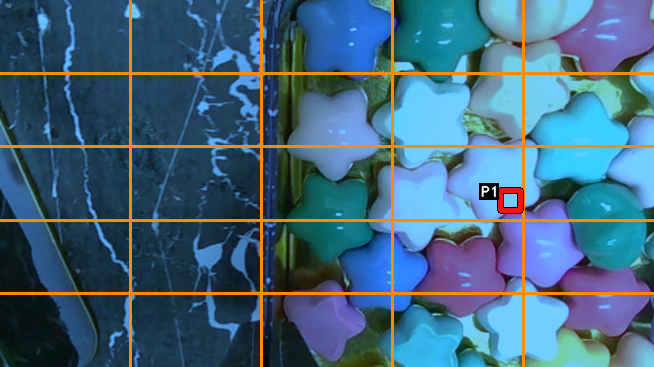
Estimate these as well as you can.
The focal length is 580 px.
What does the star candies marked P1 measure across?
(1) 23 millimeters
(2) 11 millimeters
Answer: (1) 23 millimeters
